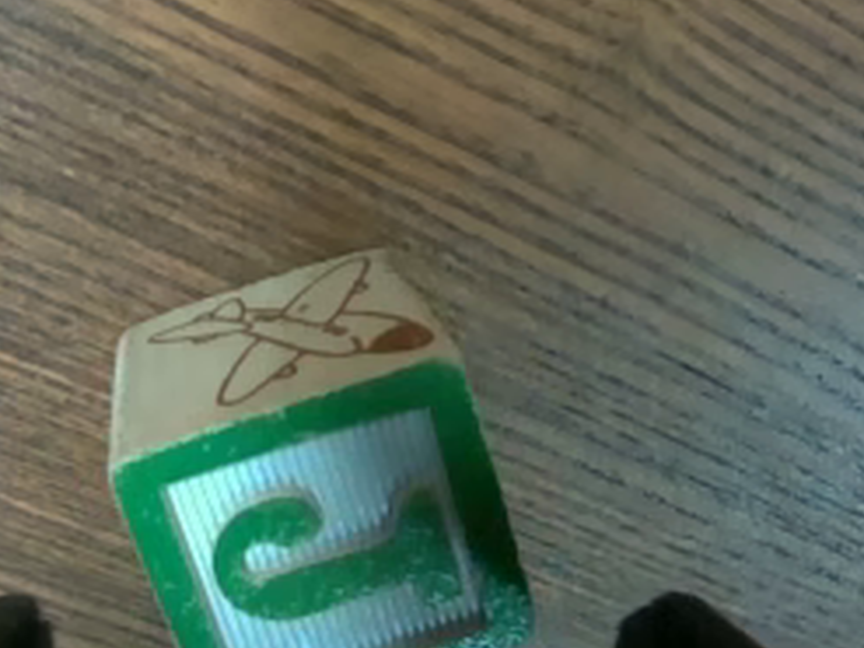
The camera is 4 in above the table.
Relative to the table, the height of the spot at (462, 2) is 0 in.
